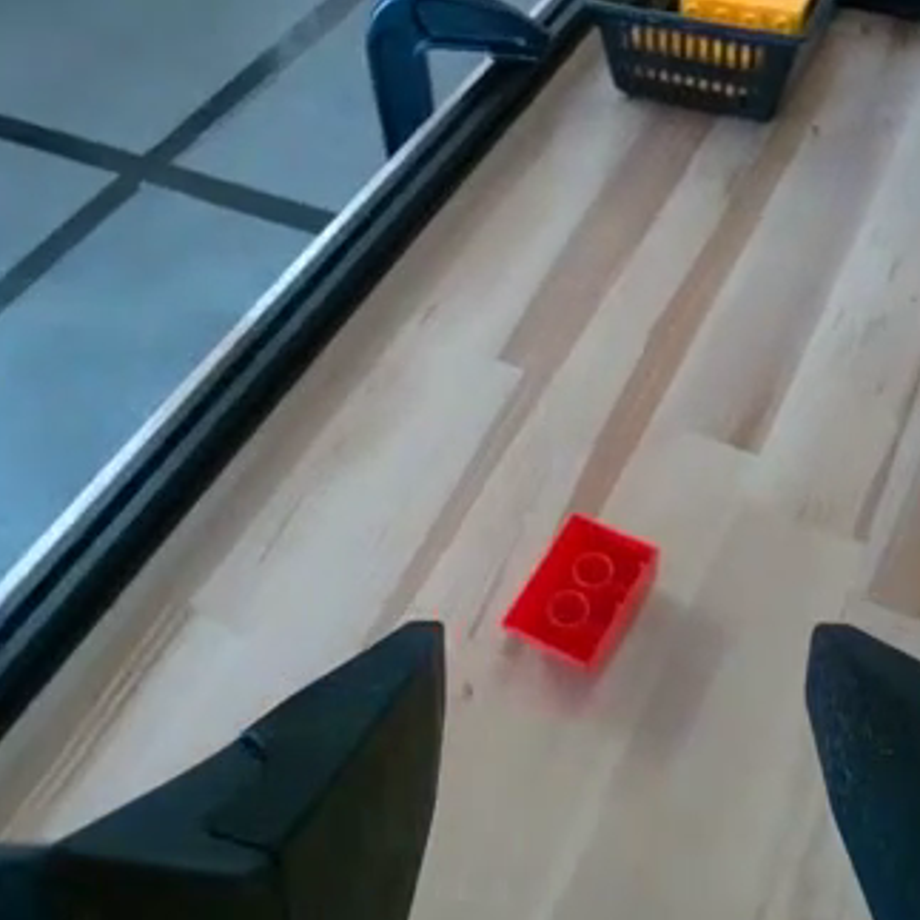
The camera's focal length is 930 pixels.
estimated width of the red block at pixel [582, 599]: 3 cm
the red block at pixel [582, 599] distance from viewpoint: 29 cm
